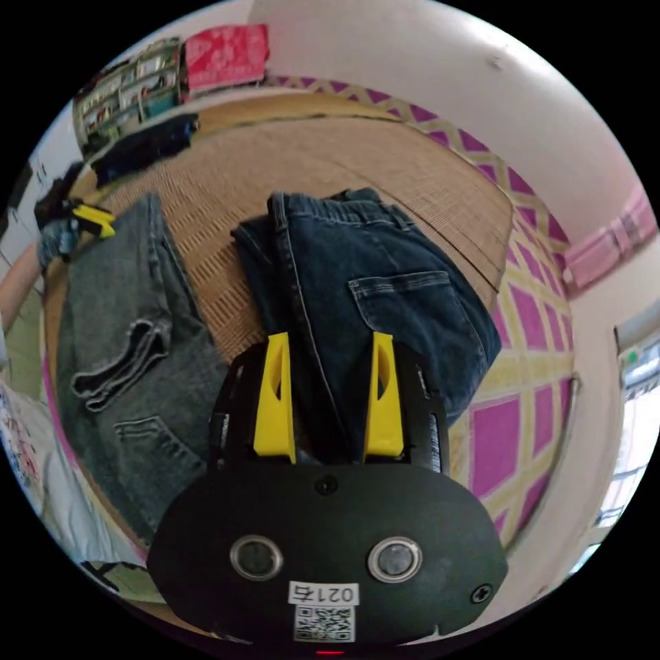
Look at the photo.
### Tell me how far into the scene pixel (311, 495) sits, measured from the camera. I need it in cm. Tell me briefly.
About 4.2 centimeters.

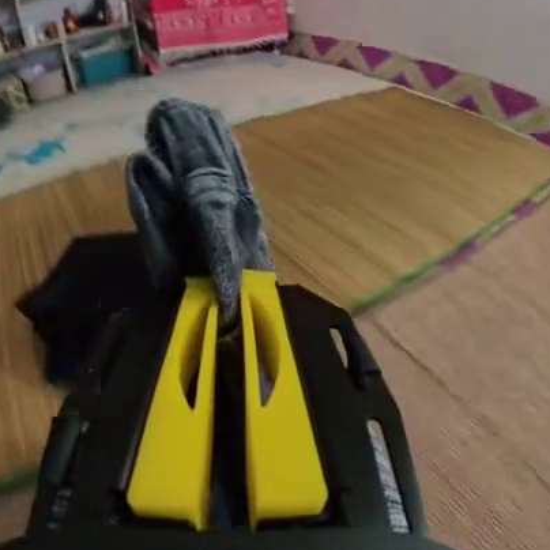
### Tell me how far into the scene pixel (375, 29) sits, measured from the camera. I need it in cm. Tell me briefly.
About 182.9 centimeters.

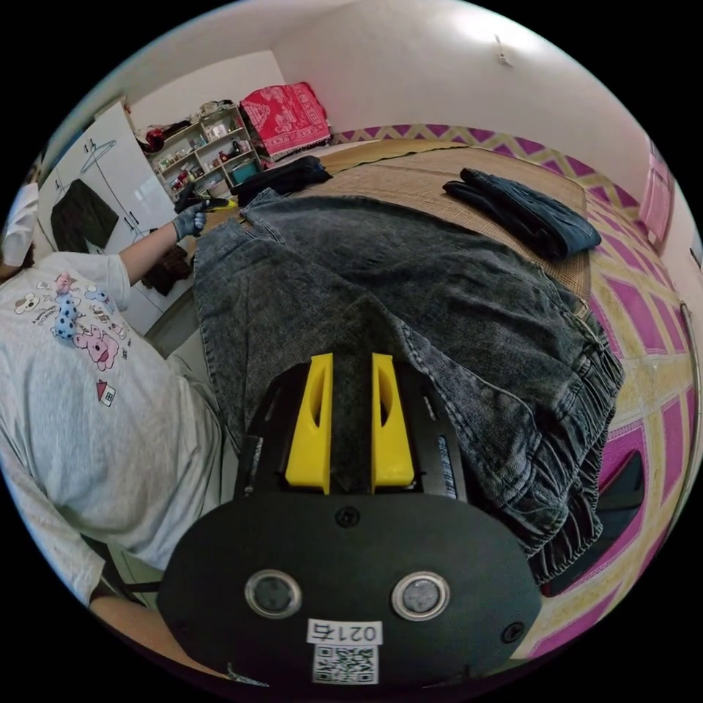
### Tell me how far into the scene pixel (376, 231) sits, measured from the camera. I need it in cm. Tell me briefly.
About 33.2 centimeters.

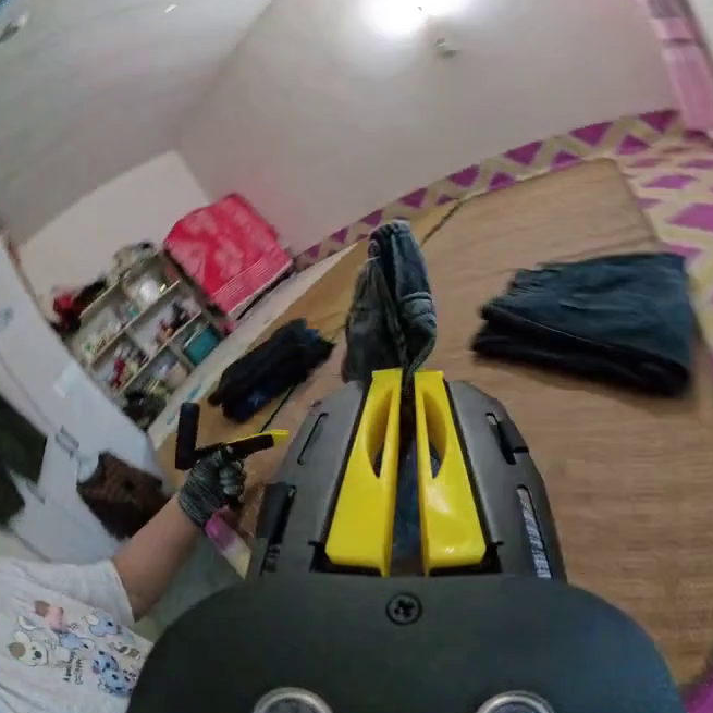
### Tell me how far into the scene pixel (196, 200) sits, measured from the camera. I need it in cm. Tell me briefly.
About 309.3 centimeters.

